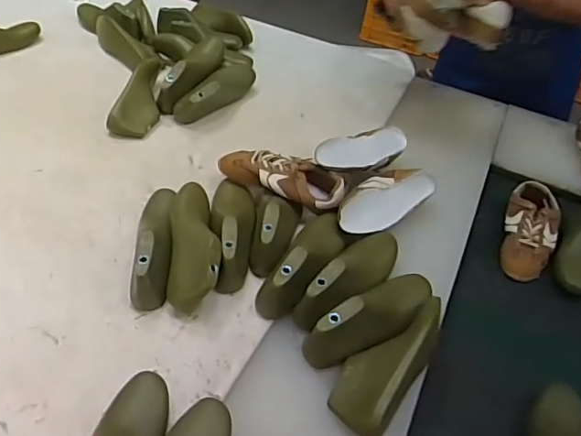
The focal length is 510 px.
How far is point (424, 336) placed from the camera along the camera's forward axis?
707 millimetres

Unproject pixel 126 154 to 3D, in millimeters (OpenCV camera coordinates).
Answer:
(-331, -129, 1019)

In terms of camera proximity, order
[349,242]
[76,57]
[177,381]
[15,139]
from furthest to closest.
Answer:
[76,57], [15,139], [349,242], [177,381]

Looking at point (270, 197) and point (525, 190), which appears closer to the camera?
point (270, 197)

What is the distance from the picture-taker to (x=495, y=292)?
103.8cm

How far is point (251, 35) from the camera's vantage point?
1.382 m

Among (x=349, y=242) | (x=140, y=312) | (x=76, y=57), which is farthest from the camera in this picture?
(x=76, y=57)

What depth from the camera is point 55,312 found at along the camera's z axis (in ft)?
2.462

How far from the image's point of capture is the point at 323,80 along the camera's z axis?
4.399ft

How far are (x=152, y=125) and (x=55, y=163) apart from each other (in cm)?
22.0

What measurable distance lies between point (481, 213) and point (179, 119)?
66.7cm

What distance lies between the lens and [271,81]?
51.60 inches

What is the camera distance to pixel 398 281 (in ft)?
2.740

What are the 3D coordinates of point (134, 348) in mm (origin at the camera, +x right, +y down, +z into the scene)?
(-224, 186, 721)

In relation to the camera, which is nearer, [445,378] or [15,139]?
[445,378]

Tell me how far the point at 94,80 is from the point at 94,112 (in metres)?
0.140

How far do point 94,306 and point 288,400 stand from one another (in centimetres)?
32.6

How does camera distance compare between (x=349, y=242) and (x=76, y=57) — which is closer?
(x=349, y=242)

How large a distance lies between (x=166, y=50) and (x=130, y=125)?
1.000 ft

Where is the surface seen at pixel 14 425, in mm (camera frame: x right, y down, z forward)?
(-349, 262, 627)

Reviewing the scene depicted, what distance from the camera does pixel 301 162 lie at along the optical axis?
91.6cm

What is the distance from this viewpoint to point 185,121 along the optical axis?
3.627ft

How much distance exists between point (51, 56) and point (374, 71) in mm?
827
